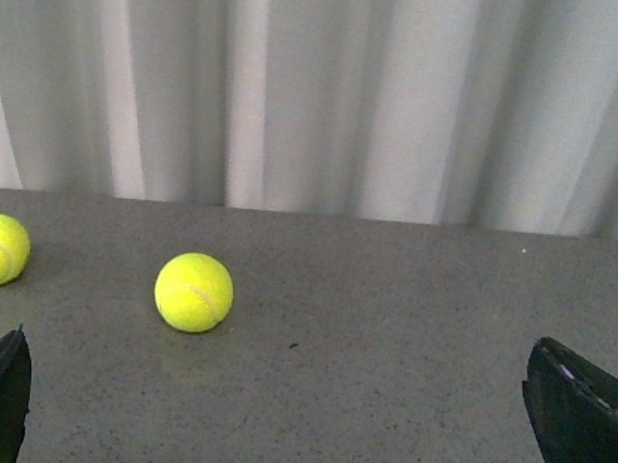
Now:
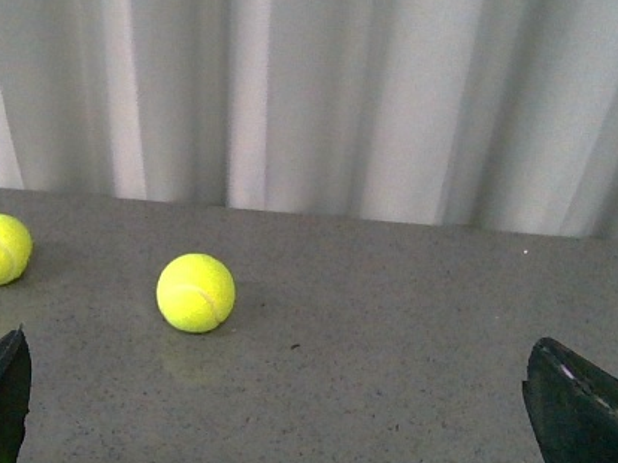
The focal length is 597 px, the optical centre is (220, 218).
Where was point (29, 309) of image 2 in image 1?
[27, 309]
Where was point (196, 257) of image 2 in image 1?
[194, 257]
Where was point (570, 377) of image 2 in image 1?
on the gripper
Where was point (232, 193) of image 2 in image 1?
[230, 192]
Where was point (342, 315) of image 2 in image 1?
[340, 315]
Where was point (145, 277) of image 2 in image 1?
[143, 276]
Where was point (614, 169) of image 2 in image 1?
[612, 168]
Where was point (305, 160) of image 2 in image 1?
[303, 159]
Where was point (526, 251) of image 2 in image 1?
[524, 250]
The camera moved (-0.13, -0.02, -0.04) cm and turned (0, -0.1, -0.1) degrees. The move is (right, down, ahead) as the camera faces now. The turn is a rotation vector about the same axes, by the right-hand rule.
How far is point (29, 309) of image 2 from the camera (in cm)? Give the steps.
Same point in image 1: (27, 309)
Lens distortion: small
With the camera's turn undone = (27, 309) rotated by (0, 0.1, 0.1) degrees = (28, 309)
Shift in x = 28 - 29 = -1 px, too small to triangulate
Estimated depth ≈ 54.3 cm
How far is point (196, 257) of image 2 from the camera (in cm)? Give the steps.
Same point in image 1: (194, 257)
Lens distortion: small
With the camera's turn undone = (194, 257) rotated by (0, 0.1, 0.1) degrees = (195, 257)
Shift in x = 195 - 196 = -1 px, too small to triangulate
Estimated depth ≈ 50.7 cm
